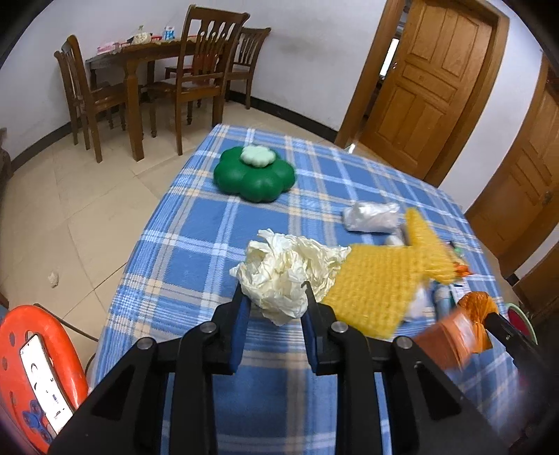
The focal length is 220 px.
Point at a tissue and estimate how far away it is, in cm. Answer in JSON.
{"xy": [276, 266], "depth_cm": 11.0}
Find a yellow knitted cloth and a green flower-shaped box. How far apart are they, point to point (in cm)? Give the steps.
Yellow knitted cloth: pixel (373, 289), depth ≈ 13.2 cm
Green flower-shaped box: pixel (265, 183), depth ≈ 21.6 cm
Difference in the image plane ≈ 11.8 cm
Depth difference = 21.6 - 13.2 = 8.4 cm
Total distance = sqrt(difference in the image plane^2 + depth difference^2) = sqrt(11.8^2 + 8.4^2) = 14.5 cm
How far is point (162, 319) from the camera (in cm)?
13.0
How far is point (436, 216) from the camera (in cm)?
31.3
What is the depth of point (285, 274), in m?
0.10
